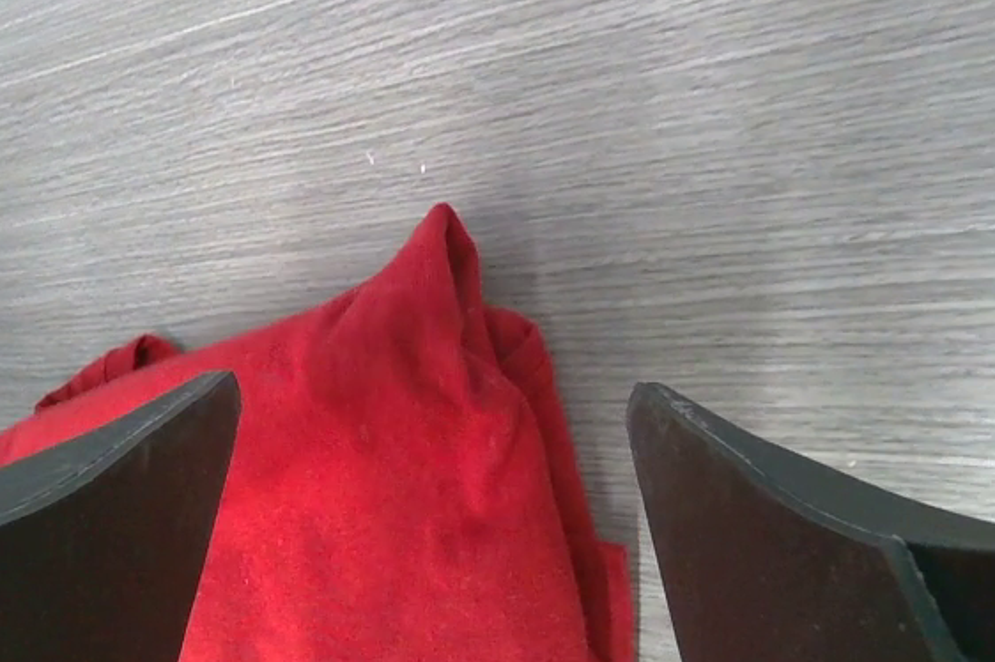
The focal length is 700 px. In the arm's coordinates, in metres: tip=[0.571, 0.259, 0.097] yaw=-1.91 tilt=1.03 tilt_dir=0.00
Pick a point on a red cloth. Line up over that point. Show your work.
Red cloth: at (370, 466)
Going straight down, the gripper lands at: (471, 394)
Gap right in the picture ≈ -0.026 m
Gap up in the picture ≈ -0.019 m
Picture right, in the arm's axes = (cos(yaw), sin(yaw)) = (cos(-1.91), sin(-1.91)) = (-0.333, -0.943)
Picture up, in the arm's axes = (-sin(yaw), cos(yaw)) = (0.943, -0.333)
Move = gap right * picture right + gap up * picture up = -0.026 * (-0.333, -0.943) + (-0.019) * (0.943, -0.333) = (-0.009, 0.031) m
Goal = tip + move = (0.571, 0.259) + (-0.009, 0.031) = (0.562, 0.290) m
Length of the move = sqrt((-0.009)^2 + 0.031^2) = 0.032 m
Lined up before moving (within 0.02 m)? 0.032 >= 0.02, so no
